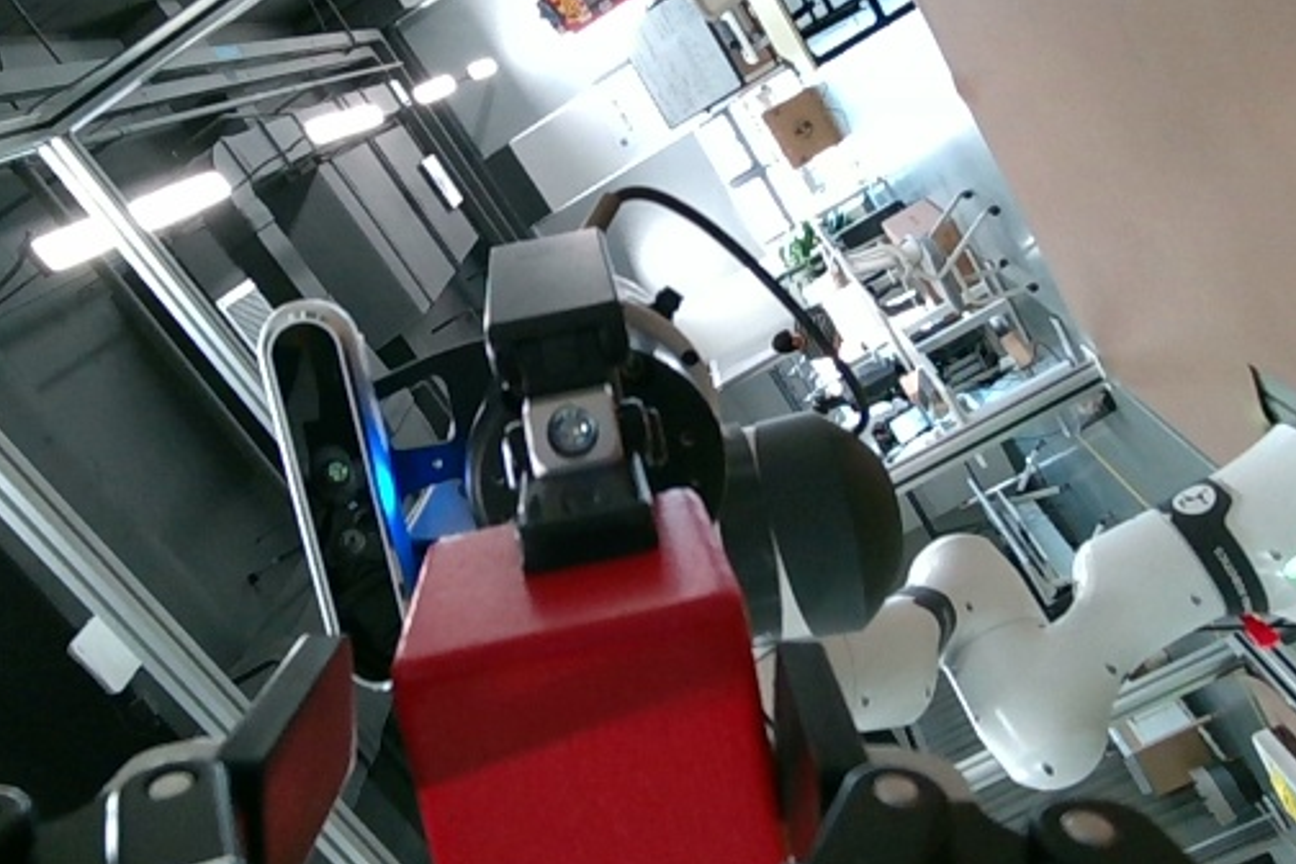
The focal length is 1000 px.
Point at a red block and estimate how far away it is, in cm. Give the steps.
Position in the image: (579, 705)
Endpoints: (411, 767), (757, 697)
Span in pixels = √((757 − 411)² + (767 − 697)²) = 353 px
True span ≈ 5.6 cm
Distance = focal length × true span / span in pixels = 1000 × 5.6 / 353 = 15.9 cm
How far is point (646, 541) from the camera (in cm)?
17.7
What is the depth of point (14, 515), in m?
1.005
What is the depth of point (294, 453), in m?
0.335
